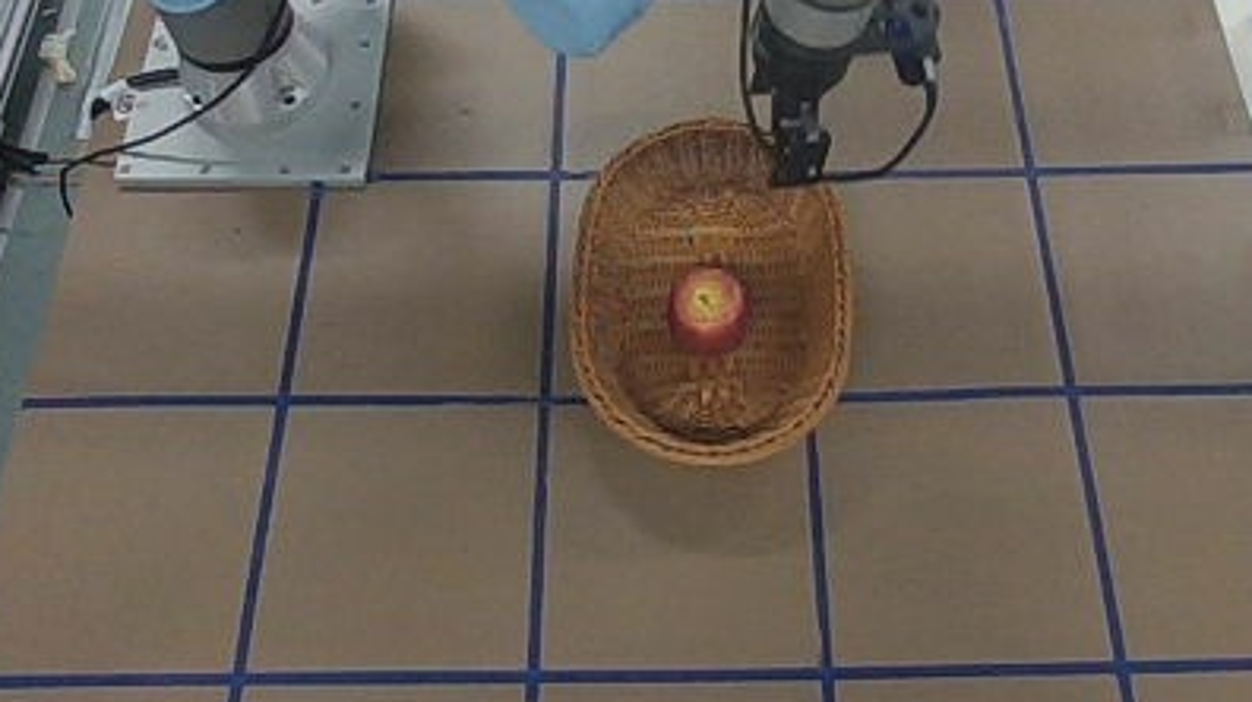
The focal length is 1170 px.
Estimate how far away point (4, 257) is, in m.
2.065
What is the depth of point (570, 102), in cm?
122.7
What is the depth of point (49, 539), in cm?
100.4
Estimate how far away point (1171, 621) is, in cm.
96.2
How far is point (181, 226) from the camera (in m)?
1.155
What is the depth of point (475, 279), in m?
1.126
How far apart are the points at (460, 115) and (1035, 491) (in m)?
0.673
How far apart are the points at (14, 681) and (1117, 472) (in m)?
0.943
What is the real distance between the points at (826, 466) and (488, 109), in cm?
50.8
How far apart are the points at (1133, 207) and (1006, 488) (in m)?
0.328
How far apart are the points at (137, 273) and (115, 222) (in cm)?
6.6
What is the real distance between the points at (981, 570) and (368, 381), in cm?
56.9
